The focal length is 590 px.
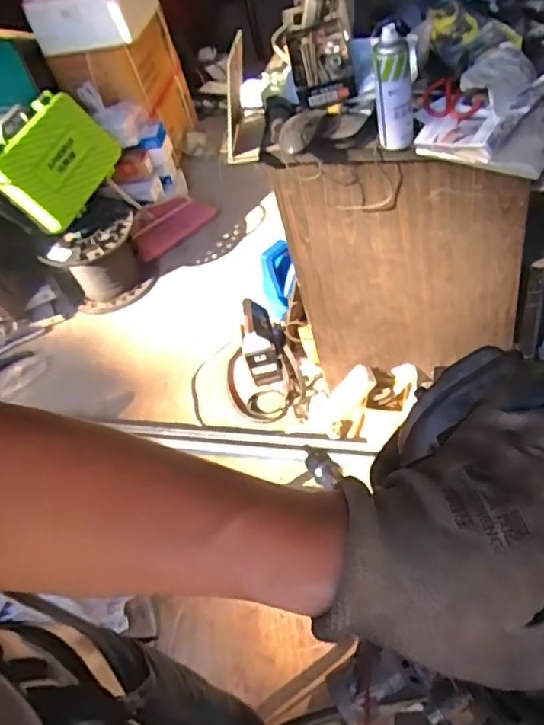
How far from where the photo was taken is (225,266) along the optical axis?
201.7 cm

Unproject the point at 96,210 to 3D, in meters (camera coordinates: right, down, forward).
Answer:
(-0.529, -0.465, 1.841)

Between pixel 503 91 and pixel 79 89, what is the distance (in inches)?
63.95

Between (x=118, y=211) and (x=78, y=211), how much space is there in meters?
0.12

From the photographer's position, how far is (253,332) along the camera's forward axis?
1496 millimetres

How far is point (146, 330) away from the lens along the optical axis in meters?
2.00

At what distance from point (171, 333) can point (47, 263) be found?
431 mm

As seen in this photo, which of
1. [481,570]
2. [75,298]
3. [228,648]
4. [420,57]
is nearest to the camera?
[481,570]

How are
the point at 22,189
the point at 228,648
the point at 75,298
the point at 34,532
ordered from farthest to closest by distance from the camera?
the point at 75,298
the point at 22,189
the point at 228,648
the point at 34,532

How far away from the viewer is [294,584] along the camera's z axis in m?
0.23

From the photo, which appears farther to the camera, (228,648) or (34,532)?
(228,648)

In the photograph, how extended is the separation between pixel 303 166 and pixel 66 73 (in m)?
1.38

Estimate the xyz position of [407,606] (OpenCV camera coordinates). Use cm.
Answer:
(4.9, 8.8, 21.3)

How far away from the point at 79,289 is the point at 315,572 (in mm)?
1866

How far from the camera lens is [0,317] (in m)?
1.95

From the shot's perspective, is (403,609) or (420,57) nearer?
(403,609)

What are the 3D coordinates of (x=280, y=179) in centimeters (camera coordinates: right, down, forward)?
(1.5, -32.2, 102.8)

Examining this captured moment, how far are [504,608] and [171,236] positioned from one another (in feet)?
6.43

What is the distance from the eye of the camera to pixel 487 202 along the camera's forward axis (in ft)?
3.06

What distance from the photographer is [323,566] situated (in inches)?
9.10

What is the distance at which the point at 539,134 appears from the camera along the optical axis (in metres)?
0.80

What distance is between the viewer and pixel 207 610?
4.491 feet

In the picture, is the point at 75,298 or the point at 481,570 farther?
the point at 75,298
